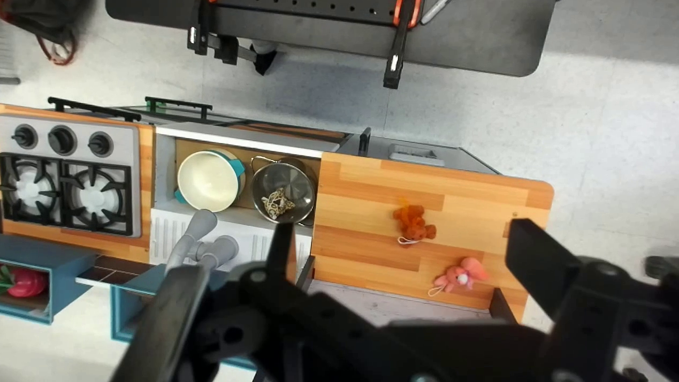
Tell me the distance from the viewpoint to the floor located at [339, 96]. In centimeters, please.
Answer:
123.6 cm
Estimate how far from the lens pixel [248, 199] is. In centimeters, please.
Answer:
83.7 cm
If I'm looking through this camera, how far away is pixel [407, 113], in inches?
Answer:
47.3 in
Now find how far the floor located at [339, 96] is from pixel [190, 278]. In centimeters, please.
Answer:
117.4 cm
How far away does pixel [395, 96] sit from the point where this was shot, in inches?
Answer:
47.2 in
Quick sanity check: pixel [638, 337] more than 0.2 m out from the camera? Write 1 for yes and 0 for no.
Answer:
0
